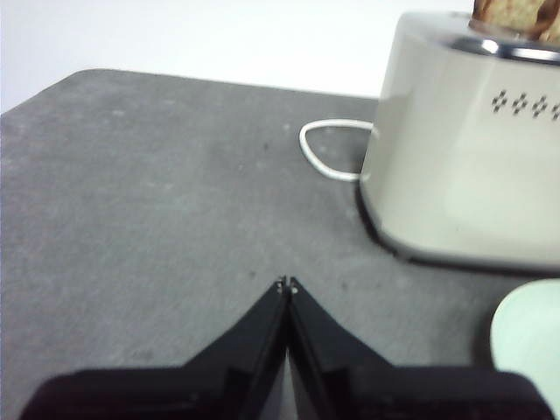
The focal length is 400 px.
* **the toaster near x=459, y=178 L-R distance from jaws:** 12.7 centimetres right
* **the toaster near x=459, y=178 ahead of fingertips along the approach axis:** 17.9 centimetres
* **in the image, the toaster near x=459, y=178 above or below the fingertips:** above
